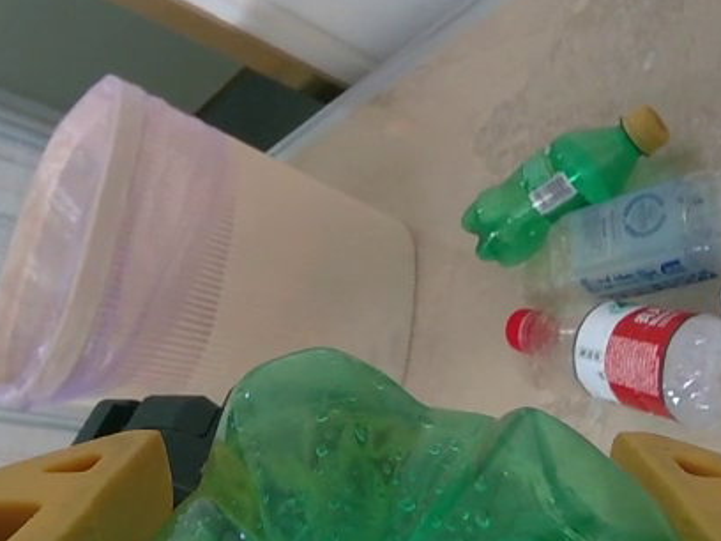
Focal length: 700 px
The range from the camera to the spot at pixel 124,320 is 0.465 meters.
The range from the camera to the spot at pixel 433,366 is 0.606 meters.
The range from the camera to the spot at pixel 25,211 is 0.664 meters.
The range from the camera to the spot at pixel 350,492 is 0.073 meters.
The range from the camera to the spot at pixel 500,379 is 0.543 meters.
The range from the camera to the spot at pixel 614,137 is 0.461 meters.
